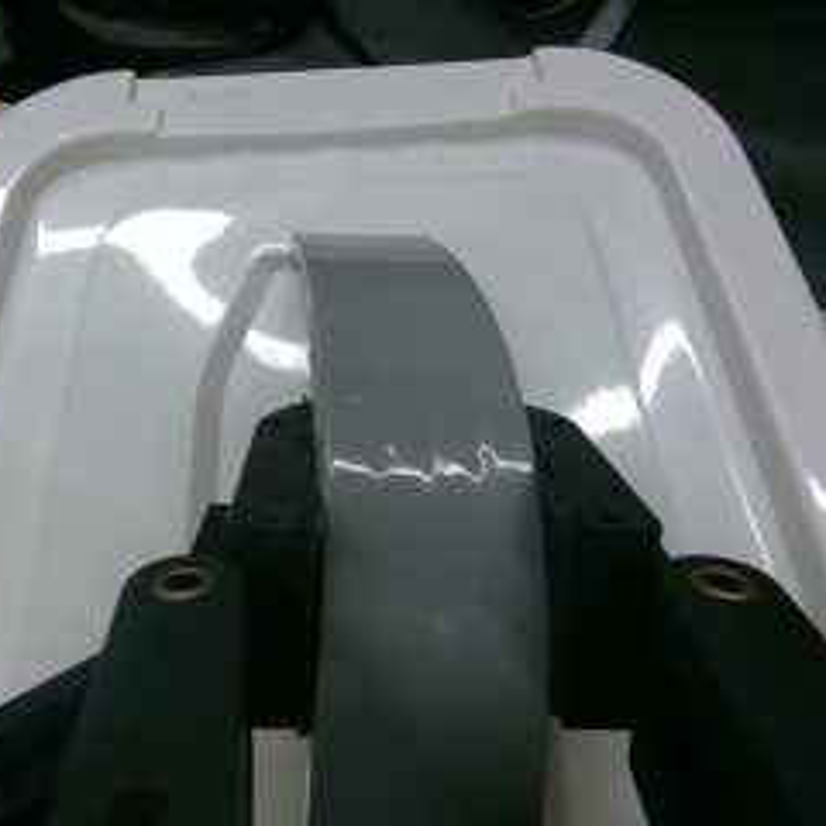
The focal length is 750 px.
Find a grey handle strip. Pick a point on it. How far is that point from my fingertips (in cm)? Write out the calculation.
Where the fingertips would meet: pixel (405, 456), depth ≈ 11.2 cm
Grey handle strip: pixel (414, 548), depth ≈ 8.3 cm
Ahead = object depth - fingertip depth = 8.3 - 11.2 = -2.9 cm
Right of the fingertips ≈ -0.1 cm
Down from the fingertips ≈ 0.9 cm
Total distance = √(ahead² + right² + down²) = √((-2.9)² + (-0.1)² + 0.9²) = 3.0 cm
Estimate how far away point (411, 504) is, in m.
0.09
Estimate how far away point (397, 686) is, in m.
0.08
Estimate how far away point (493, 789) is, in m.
0.08
